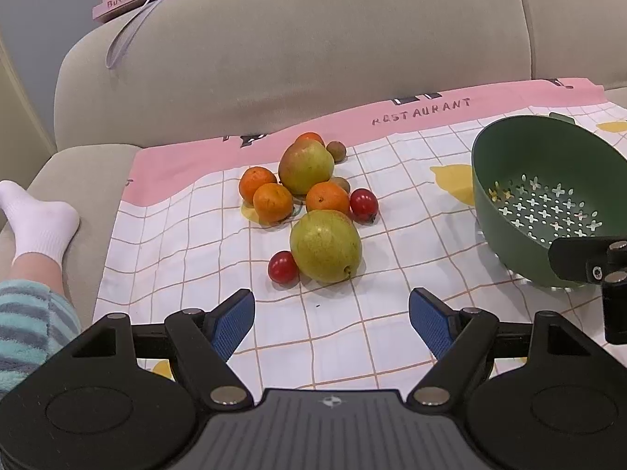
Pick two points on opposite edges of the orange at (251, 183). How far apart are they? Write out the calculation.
Real size ≈ 4.6 cm
Edges: (240, 194), (268, 170)
Apparent size = √((268 - 240)² + (194 - 170)²) = 37 px
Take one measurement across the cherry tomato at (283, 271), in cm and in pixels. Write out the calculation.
Real size ≈ 3.0 cm
Edges: (275, 254), (288, 282)
Apparent size = √((288 - 275)² + (282 - 254)²) = 31 px
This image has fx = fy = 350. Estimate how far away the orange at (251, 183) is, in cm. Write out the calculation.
Distance from the camera = focal length · real size / apparent size = 350 · 4.6 / 37 = 43.5 cm
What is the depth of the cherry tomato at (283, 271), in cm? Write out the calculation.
Distance from the camera = focal length · real size / apparent size = 350 · 3.0 / 31 = 33.9 cm
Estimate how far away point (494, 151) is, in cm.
33.7
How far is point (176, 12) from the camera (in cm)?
49.6
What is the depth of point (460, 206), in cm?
35.8
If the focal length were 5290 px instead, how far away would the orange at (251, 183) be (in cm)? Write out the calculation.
Distance from the camera = focal length · real size / apparent size = 5290 · 4.6 / 37 = 657.7 cm
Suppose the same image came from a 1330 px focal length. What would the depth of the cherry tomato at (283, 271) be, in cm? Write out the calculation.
Distance from the camera = focal length · real size / apparent size = 1330 · 3.0 / 31 = 128.7 cm
